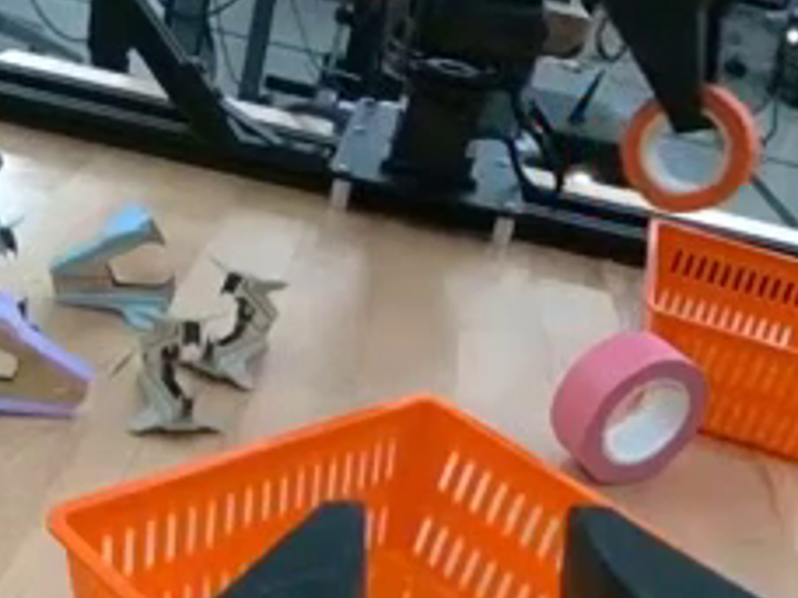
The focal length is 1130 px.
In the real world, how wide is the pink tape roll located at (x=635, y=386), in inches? 2.3
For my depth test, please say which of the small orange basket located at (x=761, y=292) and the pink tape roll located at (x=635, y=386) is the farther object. small orange basket
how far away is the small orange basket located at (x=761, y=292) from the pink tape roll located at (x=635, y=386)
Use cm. 21.3
